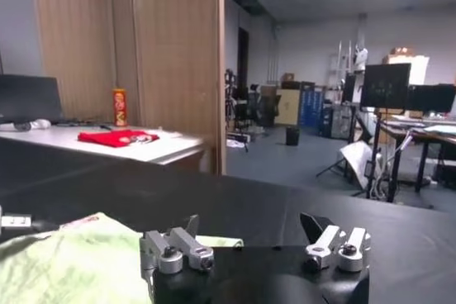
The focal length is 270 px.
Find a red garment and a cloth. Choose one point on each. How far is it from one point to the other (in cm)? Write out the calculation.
Red garment: at (117, 139), depth ≈ 106.8 cm
Cloth: at (75, 264), depth ≈ 31.2 cm
Difference across the image ≈ 34.4 cm
Depth difference = 106.8 − 31.2 = 75.6 cm
Straight-line distance = √(difference across the image² + depth difference²) = √(34.4² + 75.6²) = 83.1 cm
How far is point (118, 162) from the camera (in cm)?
81.0
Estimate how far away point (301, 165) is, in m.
3.893
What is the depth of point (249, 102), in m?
6.797
